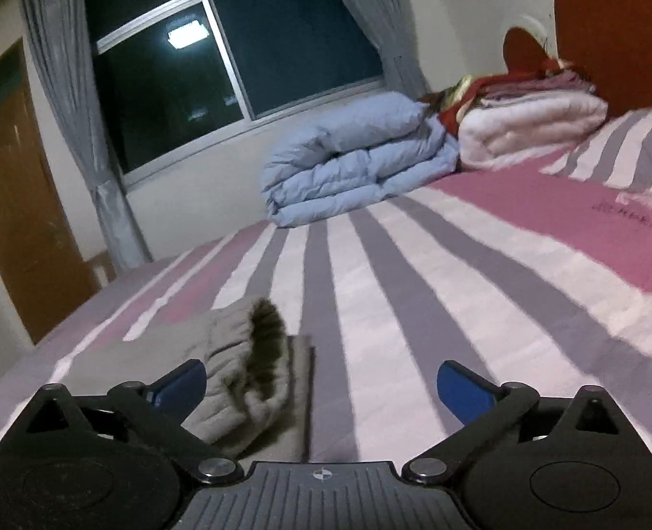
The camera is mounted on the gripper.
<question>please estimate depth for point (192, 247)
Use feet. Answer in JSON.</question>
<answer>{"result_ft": 6.0}</answer>
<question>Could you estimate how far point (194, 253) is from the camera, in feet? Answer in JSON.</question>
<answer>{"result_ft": 4.1}</answer>
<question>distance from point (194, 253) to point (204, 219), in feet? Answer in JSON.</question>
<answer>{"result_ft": 2.1}</answer>
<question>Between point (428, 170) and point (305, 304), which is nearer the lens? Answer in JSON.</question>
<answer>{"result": "point (305, 304)"}</answer>
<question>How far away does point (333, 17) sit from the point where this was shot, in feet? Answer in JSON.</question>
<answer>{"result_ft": 5.3}</answer>
